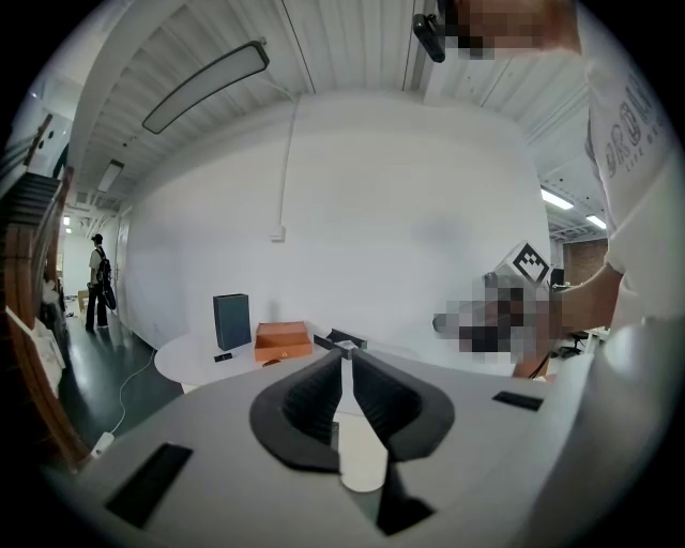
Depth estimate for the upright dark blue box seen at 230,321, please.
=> approximately 61.0 cm
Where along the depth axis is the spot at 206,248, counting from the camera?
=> approximately 100.2 cm
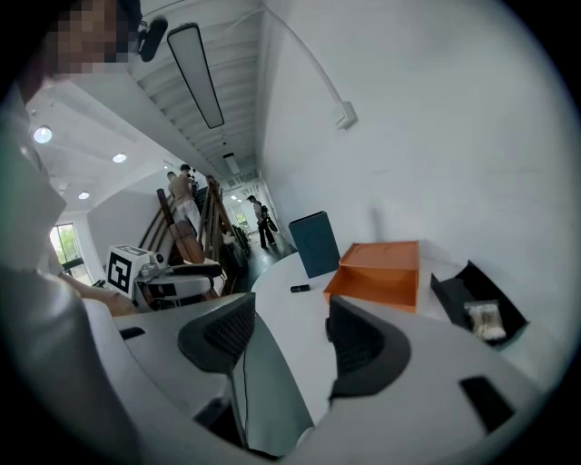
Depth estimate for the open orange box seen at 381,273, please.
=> approximately 36.0 cm
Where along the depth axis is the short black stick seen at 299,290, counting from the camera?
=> approximately 48.8 cm
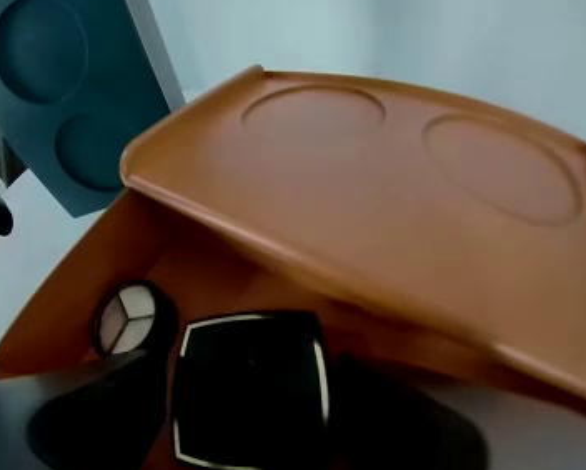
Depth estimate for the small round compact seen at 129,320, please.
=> approximately 11.5 cm
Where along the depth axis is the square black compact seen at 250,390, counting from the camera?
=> approximately 9.5 cm
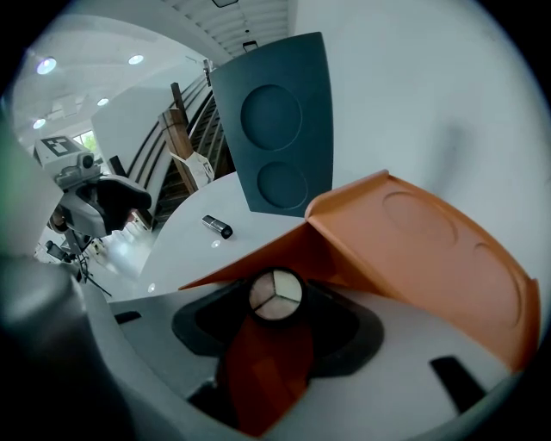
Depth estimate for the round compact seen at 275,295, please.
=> approximately 9.6 cm
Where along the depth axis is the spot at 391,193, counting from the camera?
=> approximately 11.4 cm
